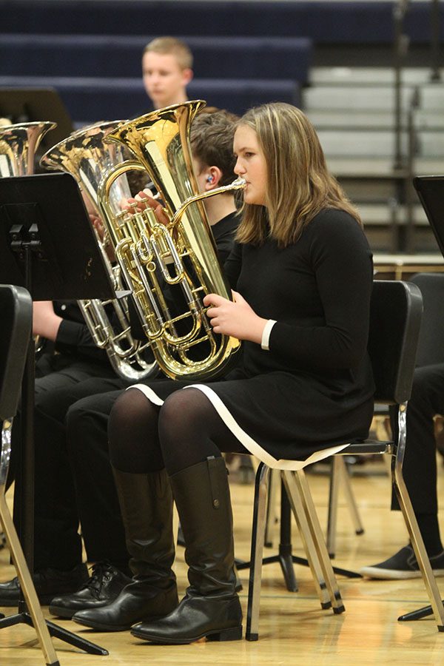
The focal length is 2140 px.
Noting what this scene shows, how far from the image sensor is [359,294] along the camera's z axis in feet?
16.4

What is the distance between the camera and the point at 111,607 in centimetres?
520

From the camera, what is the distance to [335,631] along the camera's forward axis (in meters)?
5.25

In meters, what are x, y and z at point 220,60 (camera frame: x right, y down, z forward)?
(-0.01, -1.99, 15.64)

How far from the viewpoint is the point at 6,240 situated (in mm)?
4918

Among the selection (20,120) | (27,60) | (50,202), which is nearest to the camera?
(50,202)

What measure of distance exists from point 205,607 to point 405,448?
1.30 m

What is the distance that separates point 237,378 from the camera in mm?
5496

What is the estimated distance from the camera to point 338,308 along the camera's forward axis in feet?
16.4

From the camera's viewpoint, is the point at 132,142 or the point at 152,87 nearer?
the point at 132,142

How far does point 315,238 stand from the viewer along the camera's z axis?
5.05 metres

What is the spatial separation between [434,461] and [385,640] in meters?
1.33

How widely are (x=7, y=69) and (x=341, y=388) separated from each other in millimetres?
11065

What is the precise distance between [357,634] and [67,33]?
12.2 m

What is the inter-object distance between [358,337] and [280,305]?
10.3 inches

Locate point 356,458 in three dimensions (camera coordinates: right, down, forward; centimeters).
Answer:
(62, 58, 995)

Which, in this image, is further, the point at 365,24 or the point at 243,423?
the point at 365,24

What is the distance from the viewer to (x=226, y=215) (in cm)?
599

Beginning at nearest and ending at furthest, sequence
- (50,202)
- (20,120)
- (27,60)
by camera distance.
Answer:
1. (50,202)
2. (20,120)
3. (27,60)

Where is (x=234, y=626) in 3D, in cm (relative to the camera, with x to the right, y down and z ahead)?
(3, 69, 505)

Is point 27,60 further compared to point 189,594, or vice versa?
point 27,60

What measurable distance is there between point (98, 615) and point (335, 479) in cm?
203

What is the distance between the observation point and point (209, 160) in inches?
231
